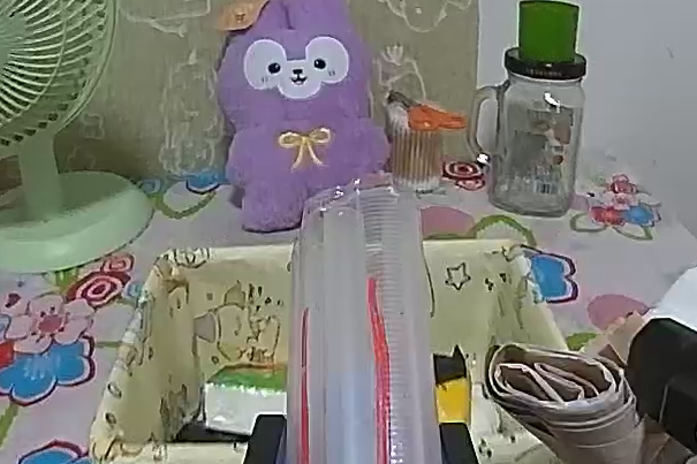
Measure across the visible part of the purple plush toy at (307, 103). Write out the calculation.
Actual size ~ 12.2 cm
Endpoints: (230, 120), (369, 91)
Size in the image = sqrt((369 - 230)**2 + (120 - 91)**2) = 142 px
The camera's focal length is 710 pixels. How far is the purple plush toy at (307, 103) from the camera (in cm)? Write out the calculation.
Depth = focal length * actual size / size in the image = 710 * 12.2 / 142 = 61.0 cm
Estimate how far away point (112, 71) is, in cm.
65.9
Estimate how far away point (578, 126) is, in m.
0.590
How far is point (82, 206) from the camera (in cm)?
60.0
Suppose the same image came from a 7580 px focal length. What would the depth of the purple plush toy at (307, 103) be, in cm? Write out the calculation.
Depth = focal length * actual size / size in the image = 7580 * 12.2 / 142 = 651.2 cm
